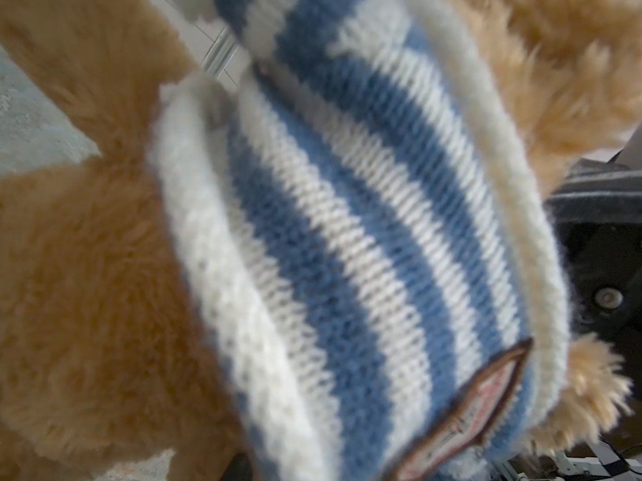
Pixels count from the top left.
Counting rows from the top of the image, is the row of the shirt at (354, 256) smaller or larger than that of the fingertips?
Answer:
smaller
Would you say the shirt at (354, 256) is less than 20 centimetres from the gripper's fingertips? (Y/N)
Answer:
Y
